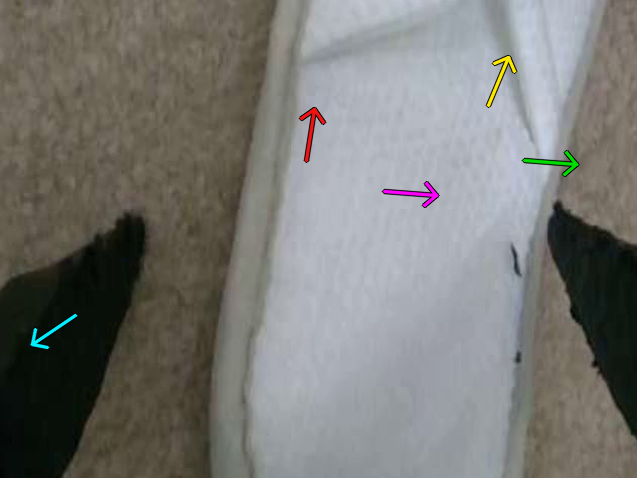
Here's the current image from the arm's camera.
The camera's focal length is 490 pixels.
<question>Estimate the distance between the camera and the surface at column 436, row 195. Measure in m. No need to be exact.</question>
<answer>Approximately 0.13 m.</answer>
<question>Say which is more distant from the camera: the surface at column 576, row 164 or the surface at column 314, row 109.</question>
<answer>The surface at column 576, row 164.</answer>
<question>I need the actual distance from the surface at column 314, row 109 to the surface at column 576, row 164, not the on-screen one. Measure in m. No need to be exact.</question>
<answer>Approximately 0.09 m.</answer>
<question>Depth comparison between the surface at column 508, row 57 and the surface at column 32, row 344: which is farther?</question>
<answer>The surface at column 508, row 57.</answer>
